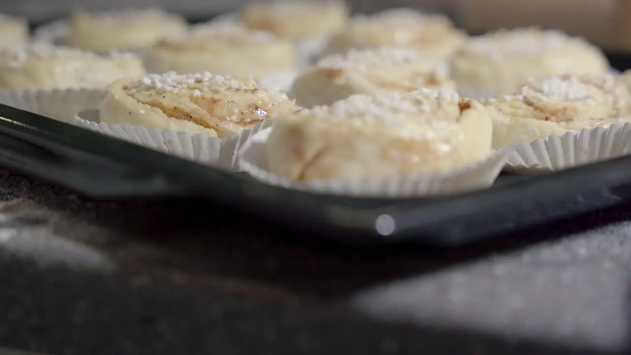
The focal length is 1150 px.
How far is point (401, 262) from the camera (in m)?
0.38
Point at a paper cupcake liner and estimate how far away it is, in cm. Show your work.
Position in the image: (375, 186)
Edges: (239, 165), (493, 182)
Size in pixels = √((493 − 239)² + (182 − 165)²) = 255 px
Actual size ≈ 9.0 cm
Depth = focal length × actual size / size in pixels = 1150 × 9.0 / 255 = 40.6 cm
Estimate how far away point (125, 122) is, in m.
0.49
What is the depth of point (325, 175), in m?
0.41
